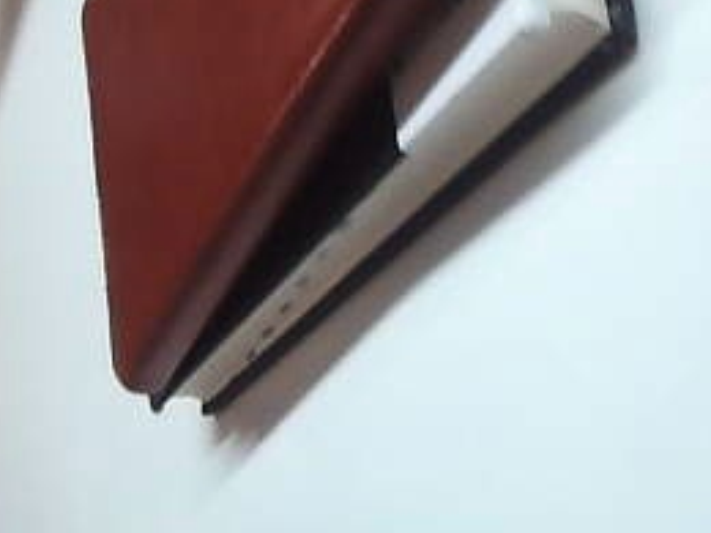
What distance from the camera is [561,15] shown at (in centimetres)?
22.2

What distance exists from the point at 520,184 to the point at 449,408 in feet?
0.18

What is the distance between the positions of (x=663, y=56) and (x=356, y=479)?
15.0 centimetres

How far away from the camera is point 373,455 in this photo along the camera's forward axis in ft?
1.04

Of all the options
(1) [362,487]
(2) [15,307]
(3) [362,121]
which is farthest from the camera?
(2) [15,307]

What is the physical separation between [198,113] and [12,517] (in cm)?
52.1

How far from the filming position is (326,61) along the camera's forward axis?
253mm

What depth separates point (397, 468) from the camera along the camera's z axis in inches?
12.03

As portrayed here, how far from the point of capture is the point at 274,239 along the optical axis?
32.4cm

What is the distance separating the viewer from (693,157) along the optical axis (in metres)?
0.21

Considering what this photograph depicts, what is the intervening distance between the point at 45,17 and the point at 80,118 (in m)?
0.15

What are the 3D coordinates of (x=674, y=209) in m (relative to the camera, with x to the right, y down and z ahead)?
(0.055, -0.010, 0.218)

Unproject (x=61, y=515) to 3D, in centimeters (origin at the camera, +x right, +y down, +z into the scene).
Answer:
(-15.3, 12.9, 64.4)

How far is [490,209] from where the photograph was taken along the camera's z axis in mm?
272

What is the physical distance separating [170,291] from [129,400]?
206 millimetres

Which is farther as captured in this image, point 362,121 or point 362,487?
point 362,487

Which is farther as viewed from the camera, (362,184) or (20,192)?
(20,192)

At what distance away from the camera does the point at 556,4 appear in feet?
0.73

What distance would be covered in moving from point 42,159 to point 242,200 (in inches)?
19.12

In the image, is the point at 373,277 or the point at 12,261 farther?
the point at 12,261

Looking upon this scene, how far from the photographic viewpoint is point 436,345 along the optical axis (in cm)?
29.0

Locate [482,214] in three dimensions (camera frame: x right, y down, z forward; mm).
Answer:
(28, -12, 275)

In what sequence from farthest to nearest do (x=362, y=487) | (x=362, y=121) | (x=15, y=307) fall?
(x=15, y=307) > (x=362, y=487) > (x=362, y=121)
